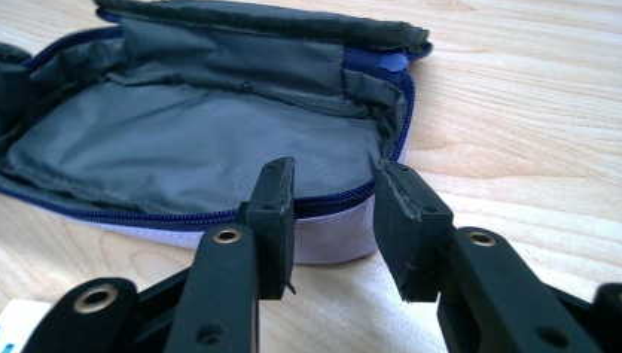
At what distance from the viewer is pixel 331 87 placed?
7.23 inches

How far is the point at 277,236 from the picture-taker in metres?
0.074

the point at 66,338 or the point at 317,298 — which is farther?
the point at 317,298

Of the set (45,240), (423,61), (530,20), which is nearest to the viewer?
(45,240)

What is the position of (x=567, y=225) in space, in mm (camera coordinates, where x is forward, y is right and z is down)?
(139, 110, 21)

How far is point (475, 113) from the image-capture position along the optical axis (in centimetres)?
18.6

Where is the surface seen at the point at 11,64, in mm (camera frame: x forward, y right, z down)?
(172, -161, -60)

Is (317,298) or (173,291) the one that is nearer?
(173,291)

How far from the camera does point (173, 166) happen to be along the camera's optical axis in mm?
168

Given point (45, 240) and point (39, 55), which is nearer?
point (45, 240)

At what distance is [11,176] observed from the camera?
0.166 meters

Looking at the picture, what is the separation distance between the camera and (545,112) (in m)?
0.184

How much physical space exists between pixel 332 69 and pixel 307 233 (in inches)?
4.24

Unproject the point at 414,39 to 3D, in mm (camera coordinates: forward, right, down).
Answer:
(169, 54, -72)

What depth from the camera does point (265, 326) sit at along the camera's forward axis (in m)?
0.121

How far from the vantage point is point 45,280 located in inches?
5.43

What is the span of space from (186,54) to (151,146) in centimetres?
6.6

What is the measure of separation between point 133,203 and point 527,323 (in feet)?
0.509

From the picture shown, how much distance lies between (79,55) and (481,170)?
24.6 centimetres

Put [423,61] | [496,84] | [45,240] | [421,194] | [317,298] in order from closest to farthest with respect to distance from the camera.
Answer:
[421,194], [317,298], [45,240], [496,84], [423,61]

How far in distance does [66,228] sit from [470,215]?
190 mm

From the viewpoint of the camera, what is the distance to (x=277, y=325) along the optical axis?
0.397 ft

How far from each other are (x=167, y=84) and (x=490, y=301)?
0.218 m
